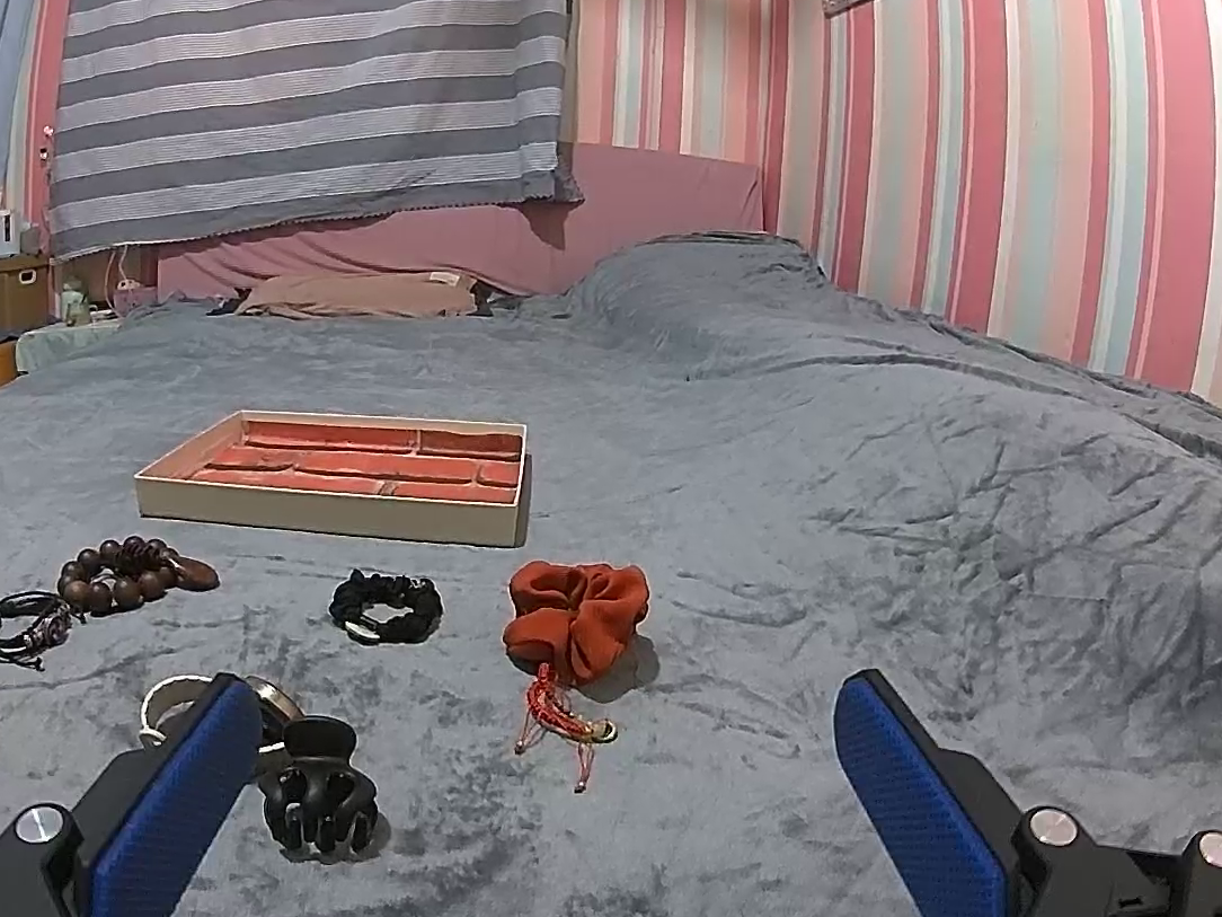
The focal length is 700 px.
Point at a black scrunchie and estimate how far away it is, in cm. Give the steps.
Pixel: (418, 604)
Edges: (331, 603), (439, 617)
Size in pixels = sqrt((439 - 331)**2 + (617 - 603)**2) = 109 px
Physical size ~ 6.8 cm
Depth = focal length * physical size / size in pixels = 700 * 6.8 / 109 = 43.7 cm
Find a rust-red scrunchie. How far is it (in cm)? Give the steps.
Pixel: (575, 624)
Edges: (514, 619), (635, 628)
Size in pixels = sqrt((635 - 514)**2 + (628 - 619)**2) = 121 px
Physical size ~ 6.7 cm
Depth = focal length * physical size / size in pixels = 700 * 6.7 / 121 = 38.8 cm
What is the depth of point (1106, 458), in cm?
45.5
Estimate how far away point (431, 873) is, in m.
0.242
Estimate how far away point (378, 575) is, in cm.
43.8
